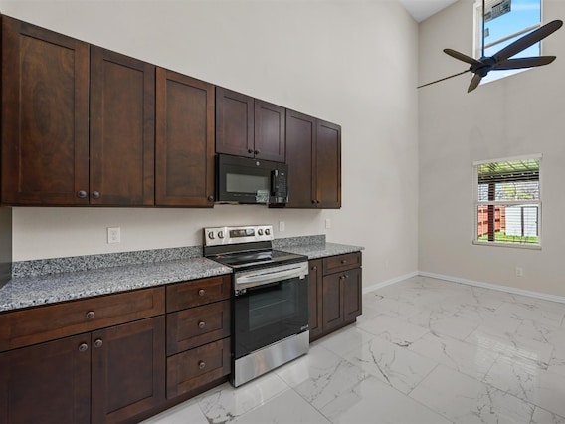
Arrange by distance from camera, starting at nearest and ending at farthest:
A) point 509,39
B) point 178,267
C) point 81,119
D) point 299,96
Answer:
point 81,119 < point 178,267 < point 299,96 < point 509,39

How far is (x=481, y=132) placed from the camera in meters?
4.65

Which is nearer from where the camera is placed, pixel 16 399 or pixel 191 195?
pixel 16 399

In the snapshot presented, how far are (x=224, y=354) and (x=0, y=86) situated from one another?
2136mm

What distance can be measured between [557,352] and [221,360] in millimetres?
3143

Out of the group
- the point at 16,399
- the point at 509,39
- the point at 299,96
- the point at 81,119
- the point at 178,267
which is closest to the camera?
the point at 16,399

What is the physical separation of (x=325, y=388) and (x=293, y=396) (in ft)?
0.86

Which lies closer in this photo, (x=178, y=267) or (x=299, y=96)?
(x=178, y=267)

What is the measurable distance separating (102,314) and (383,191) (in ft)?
14.1

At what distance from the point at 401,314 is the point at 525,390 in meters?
1.50

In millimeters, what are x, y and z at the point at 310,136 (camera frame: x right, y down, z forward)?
(322, -849, 3031)

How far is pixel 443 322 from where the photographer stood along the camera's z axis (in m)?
3.20

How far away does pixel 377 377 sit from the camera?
218cm

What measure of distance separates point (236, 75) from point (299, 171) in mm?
1226

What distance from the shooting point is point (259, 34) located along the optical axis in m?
3.05

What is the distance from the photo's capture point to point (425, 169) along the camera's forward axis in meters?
5.42

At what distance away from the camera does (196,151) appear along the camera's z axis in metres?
2.18

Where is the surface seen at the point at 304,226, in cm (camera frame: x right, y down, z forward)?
(29, 19, 344)

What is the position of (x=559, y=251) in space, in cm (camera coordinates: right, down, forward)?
(409, 58, 390)

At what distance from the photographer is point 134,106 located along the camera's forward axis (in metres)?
1.90

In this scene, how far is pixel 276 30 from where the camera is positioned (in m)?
3.20

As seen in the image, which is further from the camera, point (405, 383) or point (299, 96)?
point (299, 96)

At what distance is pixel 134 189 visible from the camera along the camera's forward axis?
191 centimetres
